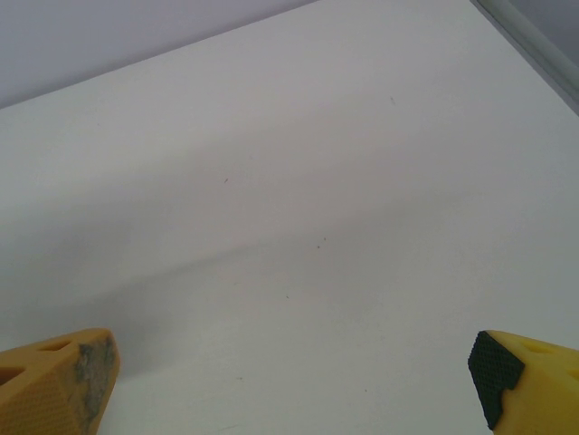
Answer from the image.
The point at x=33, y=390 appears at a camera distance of 0.07 m.
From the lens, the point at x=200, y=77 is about 0.48 m away.
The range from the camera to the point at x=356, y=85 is 0.42 m.
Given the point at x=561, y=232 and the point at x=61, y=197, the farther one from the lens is the point at x=61, y=197.
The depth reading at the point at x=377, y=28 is 0.46 m.
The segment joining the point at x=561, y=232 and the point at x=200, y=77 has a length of 0.45 m.
